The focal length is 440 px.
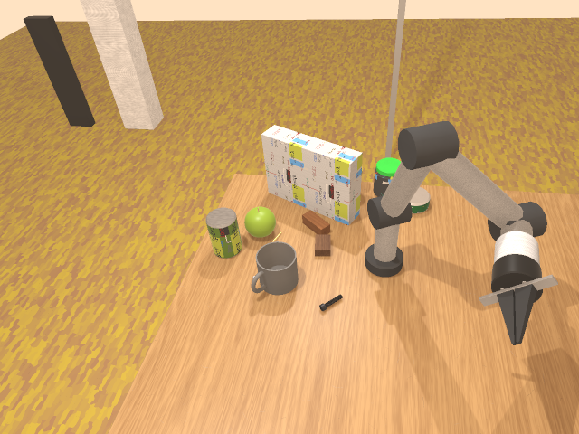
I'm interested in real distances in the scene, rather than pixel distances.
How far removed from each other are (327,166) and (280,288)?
1.049 ft

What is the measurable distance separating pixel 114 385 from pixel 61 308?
577 mm

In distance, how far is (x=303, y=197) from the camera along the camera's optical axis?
1.209 m

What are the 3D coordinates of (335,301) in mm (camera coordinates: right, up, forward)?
(100, -186, 970)

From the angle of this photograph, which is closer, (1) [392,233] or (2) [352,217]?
(1) [392,233]

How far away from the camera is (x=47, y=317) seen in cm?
216.0

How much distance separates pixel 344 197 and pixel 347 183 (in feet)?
0.155

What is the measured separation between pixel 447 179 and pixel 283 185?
1.872ft

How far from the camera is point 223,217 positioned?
3.458 feet

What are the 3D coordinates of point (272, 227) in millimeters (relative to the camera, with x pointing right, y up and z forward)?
(-43, -26, 1124)

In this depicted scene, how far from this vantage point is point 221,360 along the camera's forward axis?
0.891 metres

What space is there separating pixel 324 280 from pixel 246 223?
0.813 feet

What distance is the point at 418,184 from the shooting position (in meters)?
0.791

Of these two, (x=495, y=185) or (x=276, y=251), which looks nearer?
(x=495, y=185)

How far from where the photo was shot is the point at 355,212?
3.836 feet

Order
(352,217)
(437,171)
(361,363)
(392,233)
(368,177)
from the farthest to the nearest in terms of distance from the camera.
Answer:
1. (368,177)
2. (352,217)
3. (392,233)
4. (361,363)
5. (437,171)

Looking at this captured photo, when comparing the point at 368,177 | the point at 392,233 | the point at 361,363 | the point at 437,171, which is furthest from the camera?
the point at 368,177

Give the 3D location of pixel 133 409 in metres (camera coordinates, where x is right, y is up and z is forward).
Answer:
(-0.292, -0.359, 0.826)

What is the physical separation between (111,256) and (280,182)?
1587 millimetres

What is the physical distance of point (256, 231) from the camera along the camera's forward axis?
1111 mm

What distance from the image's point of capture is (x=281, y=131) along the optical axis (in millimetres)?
1167

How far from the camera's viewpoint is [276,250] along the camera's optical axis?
103.4 centimetres
